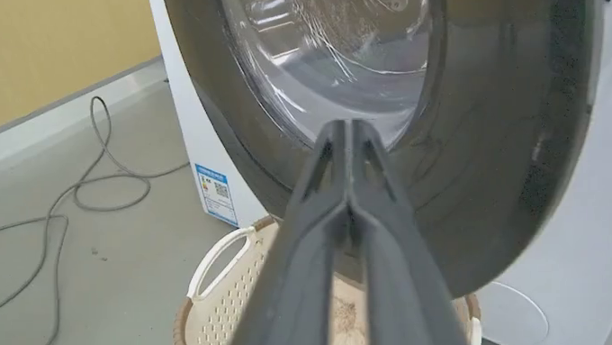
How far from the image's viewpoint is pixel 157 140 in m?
1.090

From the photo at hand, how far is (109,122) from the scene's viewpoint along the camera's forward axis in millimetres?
1178

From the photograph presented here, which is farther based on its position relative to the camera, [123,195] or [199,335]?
[123,195]

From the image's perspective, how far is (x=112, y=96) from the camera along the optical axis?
1.223m

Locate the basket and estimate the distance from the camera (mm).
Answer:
(218,293), 569 mm

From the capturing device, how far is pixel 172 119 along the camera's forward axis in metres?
1.162

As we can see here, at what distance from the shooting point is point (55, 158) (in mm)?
1067

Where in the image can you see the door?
[505,59]

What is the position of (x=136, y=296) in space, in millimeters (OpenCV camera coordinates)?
(-260, 190, 737)

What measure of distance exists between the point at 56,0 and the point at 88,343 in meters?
0.771

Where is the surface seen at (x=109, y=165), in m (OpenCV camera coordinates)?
(-0.433, -0.018, 1.022)

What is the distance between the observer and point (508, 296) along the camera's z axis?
517mm

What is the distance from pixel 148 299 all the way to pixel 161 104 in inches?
25.62

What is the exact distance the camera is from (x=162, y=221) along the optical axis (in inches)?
34.10

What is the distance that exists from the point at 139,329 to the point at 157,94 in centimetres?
76.3

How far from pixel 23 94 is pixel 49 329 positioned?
601 mm

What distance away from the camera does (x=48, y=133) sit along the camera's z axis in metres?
1.121

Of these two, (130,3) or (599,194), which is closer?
(599,194)
